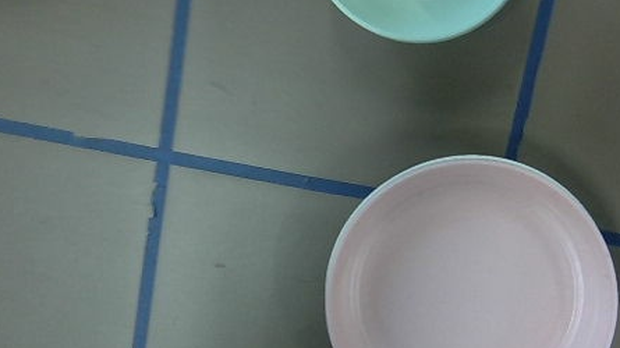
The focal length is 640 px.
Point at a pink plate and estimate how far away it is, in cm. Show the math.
Position in the image: (474, 294)
Edges: (326, 300), (616, 300)
Size in pixels = 616 − 326 = 290 px
True size ≈ 20.5 cm
Depth = focal length × true size ÷ size in pixels = 640 × 20.5 ÷ 290 = 45.2 cm
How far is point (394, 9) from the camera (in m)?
0.439
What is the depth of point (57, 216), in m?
0.472
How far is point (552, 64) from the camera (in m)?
0.457
